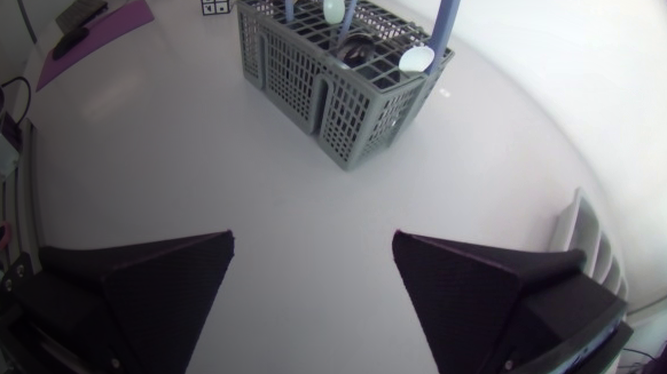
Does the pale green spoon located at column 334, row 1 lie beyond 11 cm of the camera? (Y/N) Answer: Y
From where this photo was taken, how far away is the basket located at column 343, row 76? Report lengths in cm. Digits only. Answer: 19.2
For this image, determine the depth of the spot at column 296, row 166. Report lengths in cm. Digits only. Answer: 27.7
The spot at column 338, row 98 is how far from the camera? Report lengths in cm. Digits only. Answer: 21.9
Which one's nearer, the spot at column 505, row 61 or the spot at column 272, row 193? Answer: spot at column 272, row 193
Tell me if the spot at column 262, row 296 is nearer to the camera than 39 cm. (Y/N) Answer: Y
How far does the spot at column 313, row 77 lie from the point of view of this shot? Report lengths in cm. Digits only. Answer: 22.6
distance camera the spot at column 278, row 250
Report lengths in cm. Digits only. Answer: 23.2
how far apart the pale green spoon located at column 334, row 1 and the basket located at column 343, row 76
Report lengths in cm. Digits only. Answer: 9.0
